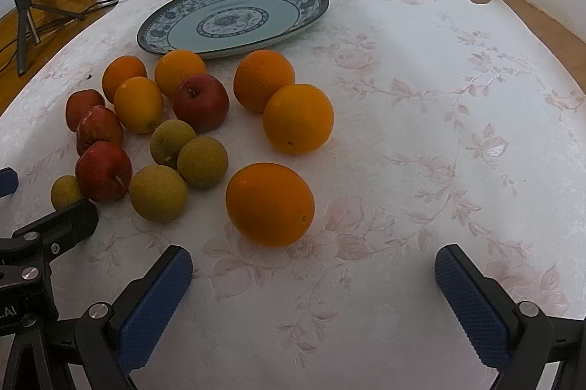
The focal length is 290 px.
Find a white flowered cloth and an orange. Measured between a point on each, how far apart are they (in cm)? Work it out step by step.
White flowered cloth: at (327, 347), depth ≈ 9.3 cm
Orange: at (269, 201), depth ≈ 10.1 cm
Difference in the image plane ≈ 5.9 cm
Depth difference = 10.1 - 9.3 = 0.8 cm
Distance = √(difference in the image plane² + depth difference²) = √(5.9² + 0.8²) = 6.0 cm
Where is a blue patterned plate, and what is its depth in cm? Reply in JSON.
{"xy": [232, 17], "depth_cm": 24.4}
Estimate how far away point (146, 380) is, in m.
0.080
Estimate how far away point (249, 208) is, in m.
0.103
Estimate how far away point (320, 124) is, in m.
0.133
